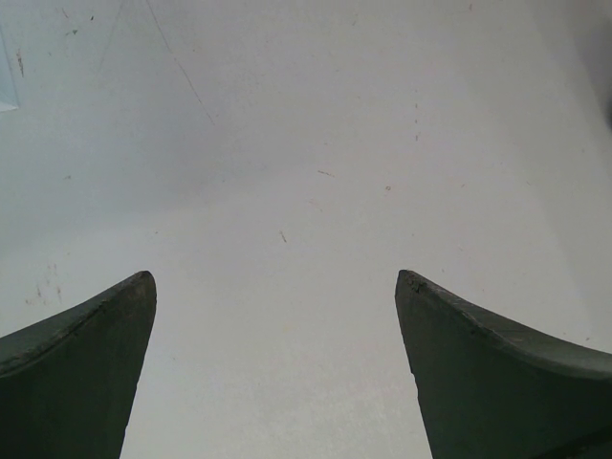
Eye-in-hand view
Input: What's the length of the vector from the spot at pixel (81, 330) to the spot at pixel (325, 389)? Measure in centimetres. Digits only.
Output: 27.2
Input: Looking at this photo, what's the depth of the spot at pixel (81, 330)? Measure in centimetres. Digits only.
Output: 9.0
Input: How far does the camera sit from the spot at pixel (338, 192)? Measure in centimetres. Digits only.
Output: 35.9
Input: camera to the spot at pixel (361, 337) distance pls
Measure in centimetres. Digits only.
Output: 34.5
